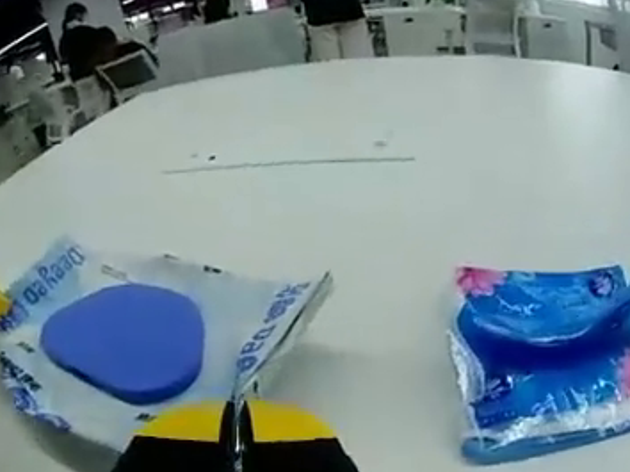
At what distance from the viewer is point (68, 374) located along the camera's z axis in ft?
0.509

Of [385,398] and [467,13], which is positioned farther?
[467,13]

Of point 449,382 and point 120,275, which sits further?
point 120,275

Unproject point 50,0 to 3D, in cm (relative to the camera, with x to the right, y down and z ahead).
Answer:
(-365.0, -356.8, 368.0)

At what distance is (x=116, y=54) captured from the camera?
232.4 centimetres

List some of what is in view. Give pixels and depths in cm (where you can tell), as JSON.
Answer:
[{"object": "white table", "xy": [536, 125], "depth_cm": 40.9}, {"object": "blue tissue pack", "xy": [559, 355]}]

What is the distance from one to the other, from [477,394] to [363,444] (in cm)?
5.4

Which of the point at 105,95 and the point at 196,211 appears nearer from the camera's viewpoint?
the point at 196,211

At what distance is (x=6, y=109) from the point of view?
12.692 feet

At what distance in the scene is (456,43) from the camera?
258.7 cm

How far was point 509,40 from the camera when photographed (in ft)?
7.671

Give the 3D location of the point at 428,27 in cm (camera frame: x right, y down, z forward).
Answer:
(97.3, -160.5, 255.2)

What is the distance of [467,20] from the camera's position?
2.341m

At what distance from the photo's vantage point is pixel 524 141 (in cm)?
37.4

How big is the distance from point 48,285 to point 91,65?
308.1 cm

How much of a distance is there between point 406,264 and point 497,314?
0.294ft

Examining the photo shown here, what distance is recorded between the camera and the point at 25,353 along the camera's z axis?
164 millimetres

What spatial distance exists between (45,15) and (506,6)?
5.804 m
